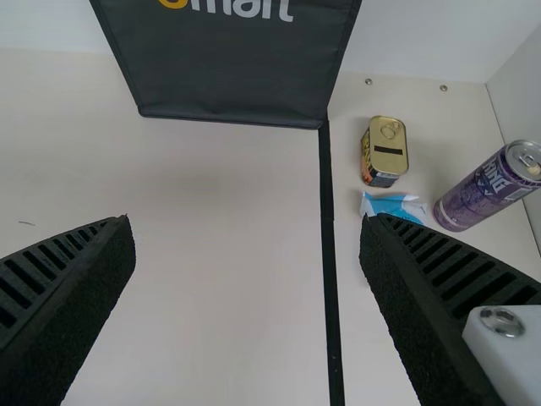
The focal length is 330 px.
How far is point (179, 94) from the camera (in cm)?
48.7
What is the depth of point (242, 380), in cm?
37.9
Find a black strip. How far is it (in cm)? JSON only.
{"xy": [330, 255], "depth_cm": 45.1}
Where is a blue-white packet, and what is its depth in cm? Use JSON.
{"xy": [395, 206], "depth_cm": 43.7}
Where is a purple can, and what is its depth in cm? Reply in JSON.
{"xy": [489, 185], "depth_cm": 37.9}
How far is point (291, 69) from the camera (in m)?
0.43
